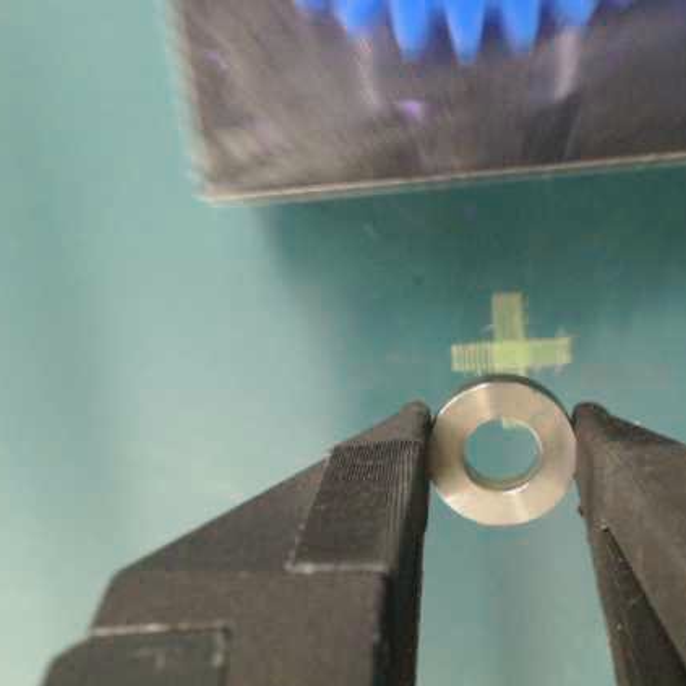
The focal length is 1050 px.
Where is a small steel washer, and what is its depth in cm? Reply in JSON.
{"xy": [488, 501], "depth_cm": 16.4}
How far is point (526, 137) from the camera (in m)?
0.165
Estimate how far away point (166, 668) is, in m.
0.079
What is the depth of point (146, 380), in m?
0.204
